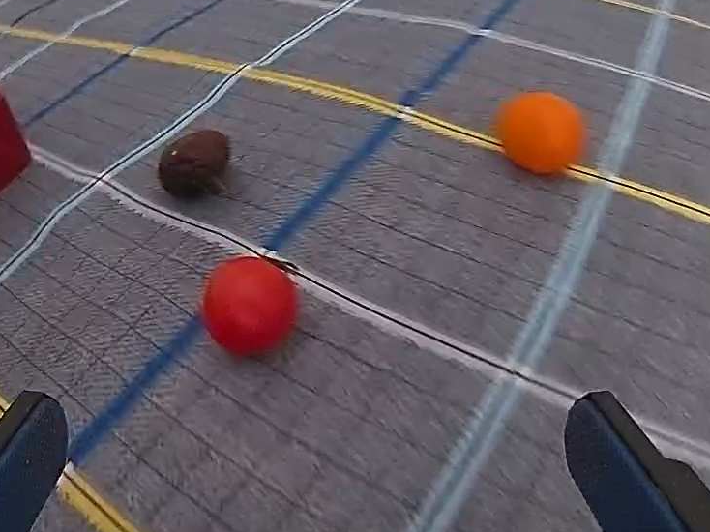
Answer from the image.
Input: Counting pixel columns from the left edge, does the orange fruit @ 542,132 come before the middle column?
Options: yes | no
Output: no
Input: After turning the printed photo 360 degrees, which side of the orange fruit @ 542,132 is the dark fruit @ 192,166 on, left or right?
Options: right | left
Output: left
